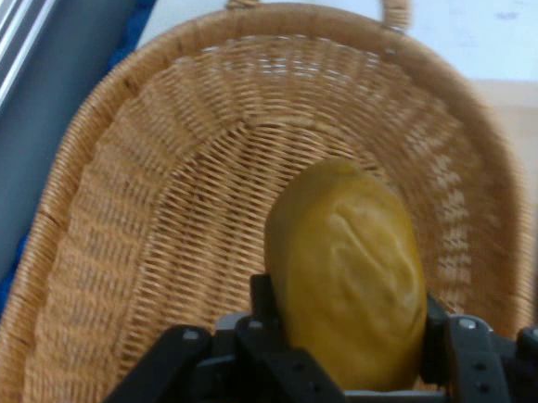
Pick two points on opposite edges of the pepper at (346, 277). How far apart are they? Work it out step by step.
Actual size ~ 4.0 cm
Opposite edges: (275, 295), (420, 260)
Size in pixels = sqrt((420 - 275)**2 + (295 - 260)**2) = 149 px
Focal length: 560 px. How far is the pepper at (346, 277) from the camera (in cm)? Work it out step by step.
Depth = focal length * actual size / size in pixels = 560 * 4.0 / 149 = 15.0 cm
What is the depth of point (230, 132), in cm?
40.5
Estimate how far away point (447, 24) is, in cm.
43.9
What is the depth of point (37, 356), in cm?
32.5
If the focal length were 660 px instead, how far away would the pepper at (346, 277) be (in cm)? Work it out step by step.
Depth = focal length * actual size / size in pixels = 660 * 4.0 / 149 = 17.7 cm
